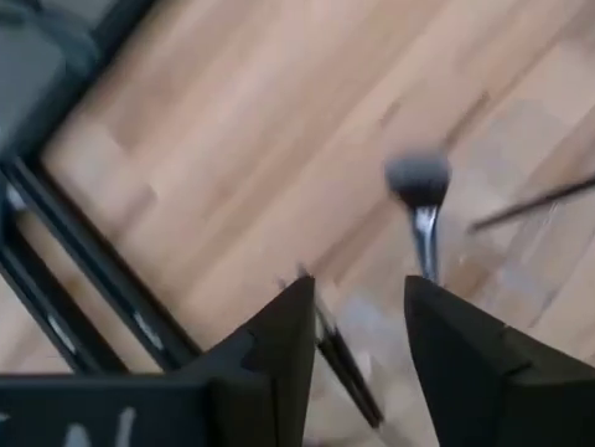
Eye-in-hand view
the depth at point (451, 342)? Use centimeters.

7.4

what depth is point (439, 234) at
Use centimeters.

24.9

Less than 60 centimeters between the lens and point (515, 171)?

Yes.

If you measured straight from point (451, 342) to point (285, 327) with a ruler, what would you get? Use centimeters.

3.2

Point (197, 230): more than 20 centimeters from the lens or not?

Yes.

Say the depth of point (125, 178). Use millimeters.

328

